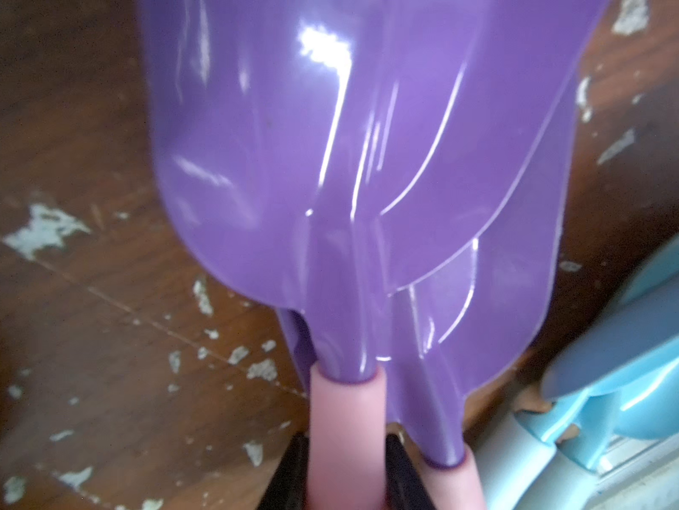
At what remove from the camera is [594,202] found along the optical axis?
0.086m

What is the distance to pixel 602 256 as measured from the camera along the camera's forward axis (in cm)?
9.5

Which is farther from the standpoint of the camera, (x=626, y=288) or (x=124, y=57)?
(x=626, y=288)

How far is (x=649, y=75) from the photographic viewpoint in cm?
7.6

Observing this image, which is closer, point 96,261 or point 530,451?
point 96,261

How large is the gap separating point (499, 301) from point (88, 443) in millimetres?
120

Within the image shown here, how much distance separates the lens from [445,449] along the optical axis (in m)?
0.082

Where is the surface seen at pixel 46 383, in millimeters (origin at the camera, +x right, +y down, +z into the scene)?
(-70, 29, 67)

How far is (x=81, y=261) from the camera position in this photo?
6.0cm

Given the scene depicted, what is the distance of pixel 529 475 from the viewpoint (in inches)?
3.95

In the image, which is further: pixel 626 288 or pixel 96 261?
pixel 626 288

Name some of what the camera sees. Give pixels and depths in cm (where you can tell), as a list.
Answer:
- purple shovel (309,154)
- table (44,308): 6.2 cm

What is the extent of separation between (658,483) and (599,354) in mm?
205

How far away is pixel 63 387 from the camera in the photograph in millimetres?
68

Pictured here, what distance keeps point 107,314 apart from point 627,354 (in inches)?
5.36

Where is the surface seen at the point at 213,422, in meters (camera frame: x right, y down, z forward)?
(-0.037, 0.045, 0.081)

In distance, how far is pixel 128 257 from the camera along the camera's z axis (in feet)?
0.204

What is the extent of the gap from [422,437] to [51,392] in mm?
99
